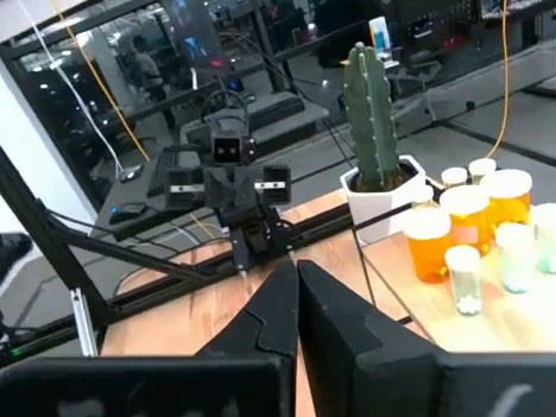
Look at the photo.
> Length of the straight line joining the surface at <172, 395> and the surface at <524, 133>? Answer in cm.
About 302.7 centimeters, straight-line.
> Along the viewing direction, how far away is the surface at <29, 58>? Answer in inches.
The surface at <29, 58> sits about 126.2 inches away.
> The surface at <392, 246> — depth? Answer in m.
It's roughly 0.471 meters from the lens.
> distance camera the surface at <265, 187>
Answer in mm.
About 596 millimeters from the camera.
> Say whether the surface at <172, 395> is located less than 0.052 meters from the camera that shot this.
yes
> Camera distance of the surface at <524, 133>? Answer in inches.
It's 100.3 inches away.
